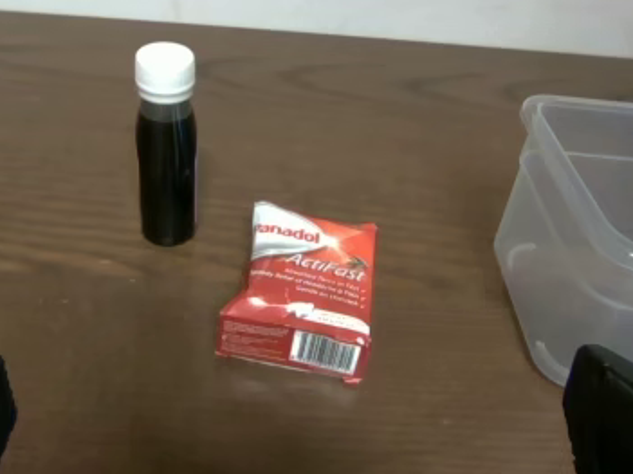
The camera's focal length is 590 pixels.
### the white cap, width
(in centimeters) Roughly is fine. Leave out the unit.
3

### Say the depth of the white cap. (in centimeters) Roughly is fine. Leave out the unit.
29

